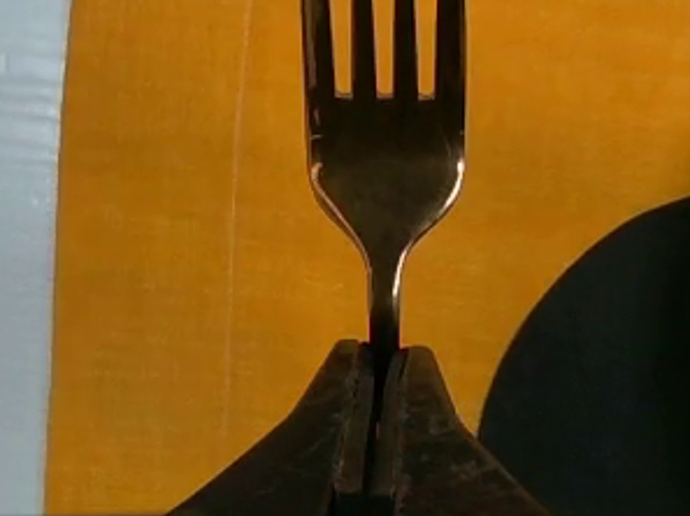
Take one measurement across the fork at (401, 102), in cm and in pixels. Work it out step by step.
Real span ≈ 2.5 cm
Endpoints: (306, 105), (464, 101)
Span in the image = √((464 - 306)² + (105 - 101)²) = 158 px
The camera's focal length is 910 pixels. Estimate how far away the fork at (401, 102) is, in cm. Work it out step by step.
Distance = focal length × real span / span in the image = 910 × 2.5 / 158 = 14.4 cm
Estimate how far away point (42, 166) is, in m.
0.240
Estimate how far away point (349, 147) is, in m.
0.143
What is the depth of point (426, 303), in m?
0.249
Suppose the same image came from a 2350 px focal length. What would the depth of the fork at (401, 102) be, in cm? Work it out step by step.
Distance = focal length × real span / span in the image = 2350 × 2.5 / 158 = 37.2 cm
